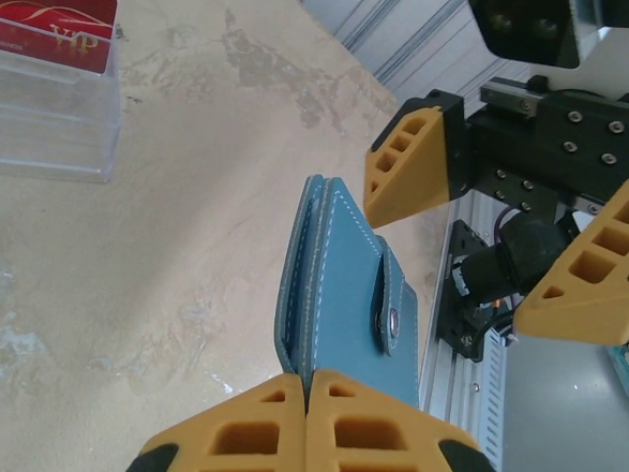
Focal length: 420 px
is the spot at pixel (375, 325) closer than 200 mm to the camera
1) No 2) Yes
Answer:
2
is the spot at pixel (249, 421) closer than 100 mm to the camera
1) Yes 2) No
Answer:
1
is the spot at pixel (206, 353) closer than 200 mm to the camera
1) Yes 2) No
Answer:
2
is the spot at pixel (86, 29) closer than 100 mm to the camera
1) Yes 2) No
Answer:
2
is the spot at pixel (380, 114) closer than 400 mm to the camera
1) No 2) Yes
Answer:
1
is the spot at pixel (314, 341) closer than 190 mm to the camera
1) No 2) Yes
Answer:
2
